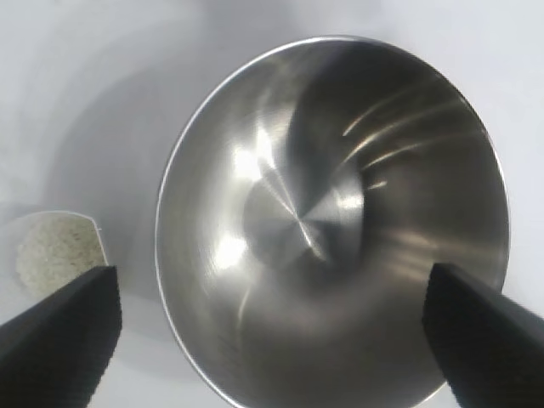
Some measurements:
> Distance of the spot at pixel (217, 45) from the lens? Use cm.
30.3 centimetres.
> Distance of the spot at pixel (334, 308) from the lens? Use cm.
30.4 centimetres.
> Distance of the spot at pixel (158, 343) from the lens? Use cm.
30.9 centimetres.
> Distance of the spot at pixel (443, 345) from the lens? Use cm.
11.4 centimetres.
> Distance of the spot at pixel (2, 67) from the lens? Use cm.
27.3 centimetres.
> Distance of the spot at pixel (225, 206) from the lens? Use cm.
30.2 centimetres.
